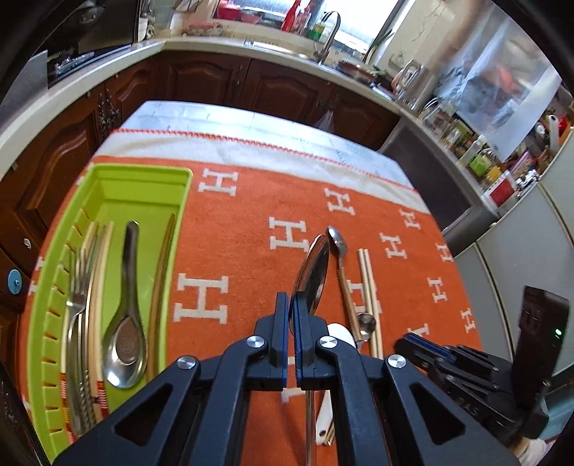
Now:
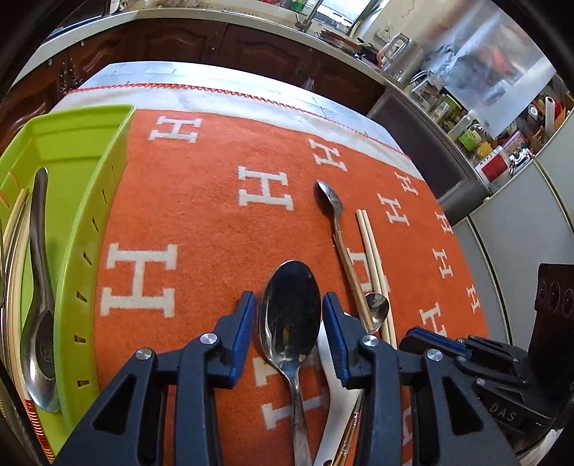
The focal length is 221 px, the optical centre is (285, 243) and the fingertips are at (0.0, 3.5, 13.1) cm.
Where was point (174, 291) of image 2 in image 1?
[227, 307]
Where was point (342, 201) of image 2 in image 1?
[347, 243]
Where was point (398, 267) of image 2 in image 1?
[391, 294]
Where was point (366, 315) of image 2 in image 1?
[356, 329]
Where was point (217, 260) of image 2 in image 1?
[256, 288]
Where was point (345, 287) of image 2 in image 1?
[344, 309]
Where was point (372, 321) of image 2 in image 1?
[361, 333]
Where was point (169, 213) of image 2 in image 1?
[220, 253]
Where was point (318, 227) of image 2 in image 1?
[327, 264]
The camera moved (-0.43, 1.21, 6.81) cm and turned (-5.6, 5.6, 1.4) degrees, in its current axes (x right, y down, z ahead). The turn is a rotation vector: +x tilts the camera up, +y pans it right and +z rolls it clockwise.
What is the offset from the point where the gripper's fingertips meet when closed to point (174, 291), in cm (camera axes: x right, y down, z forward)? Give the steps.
In image 1: (227, 307)
Lens distortion: too large to triangulate
Estimated depth ≈ 11.1 cm
Right of the camera ≈ -6.3 cm
Down from the camera ≈ 2.7 cm
From the fingertips = (right, down, depth) - fingertips = (-6.3, 2.7, 11.1) - (0.0, 3.5, 13.1) = (-6.3, -0.8, -2.0) cm
Would the fingertips close on that exact spot? no
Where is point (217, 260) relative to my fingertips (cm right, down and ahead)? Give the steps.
In image 1: (256, 288)
Lens distortion: too large to triangulate
Estimated depth ≈ 13.2 cm
Right of the camera = (x - centre x) * depth / focal length = (217 - 285) * 13.2 / 221 = -4.1 cm
Down from the camera = (y - centre y) * depth / focal length = (260 - 243) * 13.2 / 221 = 1.0 cm
From the fingertips = (right, down, depth) - fingertips = (-4.1, 1.0, 13.2) - (0.0, 3.5, 13.1) = (-4.1, -2.5, 0.1) cm
Would the fingertips close on that exact spot? no
